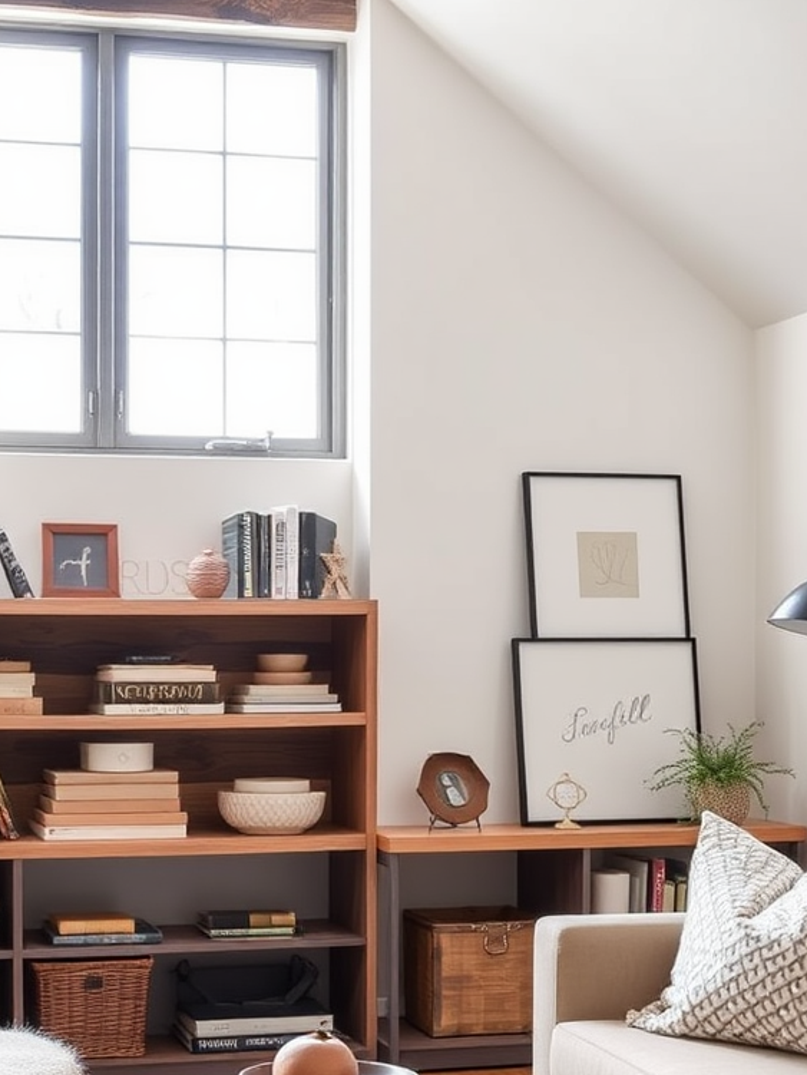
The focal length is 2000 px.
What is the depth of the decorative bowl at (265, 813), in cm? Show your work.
Endpoints: (218, 810), (325, 811)
True span ≈ 28.0 cm
Span in the image = sqrt((325 - 218)^2 + (811 - 810)^2) = 107 px
Distance from the camera = focal length * true span / span in the image = 2000 * 28.0 / 107 = 523.4 cm
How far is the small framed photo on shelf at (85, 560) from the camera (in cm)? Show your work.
Endpoints: (41, 560), (118, 560)
True span ≈ 20.3 cm
Span in the image = 118 - 41 = 77 px
Distance from the camera = focal length * true span / span in the image = 2000 * 20.3 / 77 = 527.3 cm
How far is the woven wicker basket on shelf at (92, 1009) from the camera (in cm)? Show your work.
Endpoints: (32, 1009), (147, 1009)
True span ≈ 28.9 cm
Span in the image = 147 - 32 = 115 px
Distance from the camera = focal length * true span / span in the image = 2000 * 28.9 / 115 = 502.6 cm
